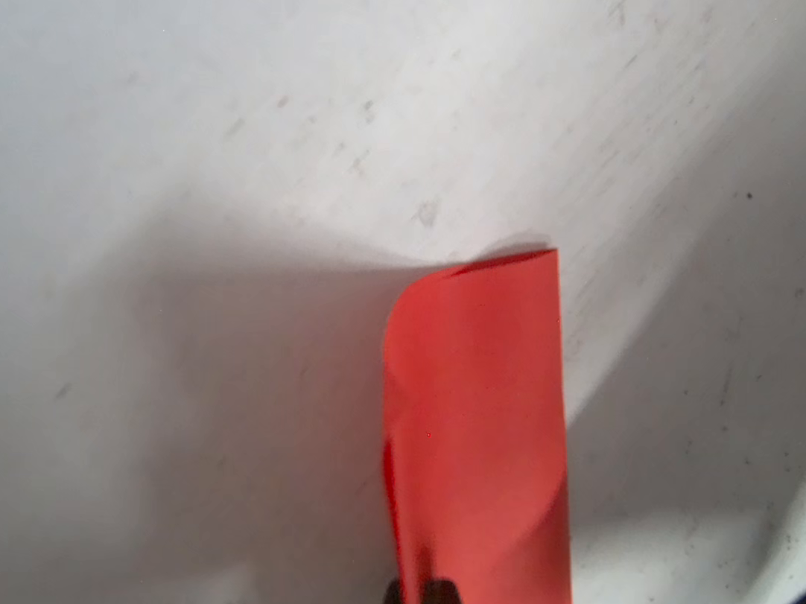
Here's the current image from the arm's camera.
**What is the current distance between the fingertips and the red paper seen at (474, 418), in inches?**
About 1.3 inches

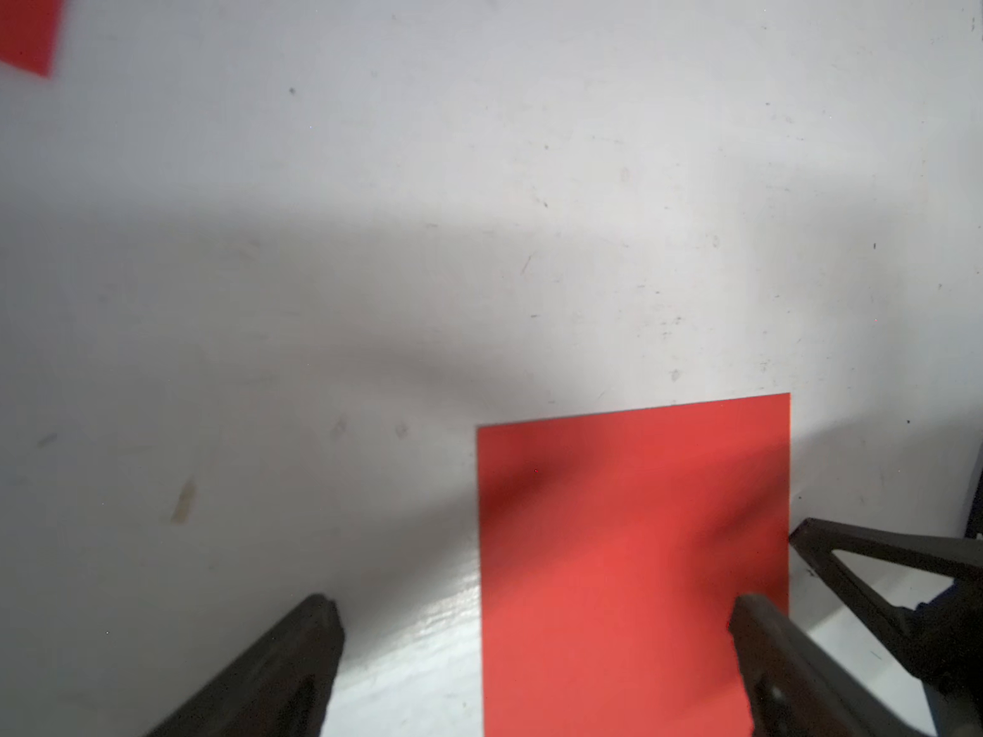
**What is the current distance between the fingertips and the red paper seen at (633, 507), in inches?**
About 2.2 inches

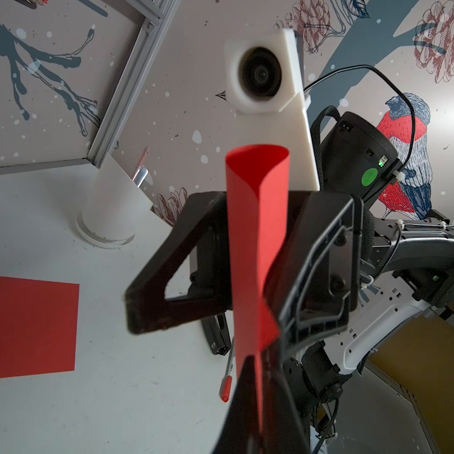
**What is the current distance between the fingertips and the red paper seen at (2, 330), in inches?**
About 16.9 inches

